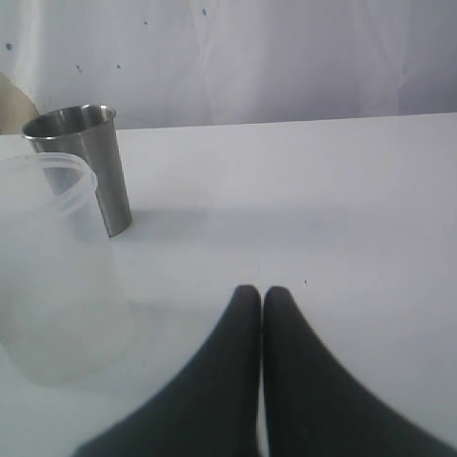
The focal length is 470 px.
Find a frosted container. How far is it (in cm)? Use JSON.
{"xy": [32, 252], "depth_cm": 24.9}
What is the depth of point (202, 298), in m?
0.38
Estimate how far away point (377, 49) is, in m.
0.69
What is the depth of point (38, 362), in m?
0.30
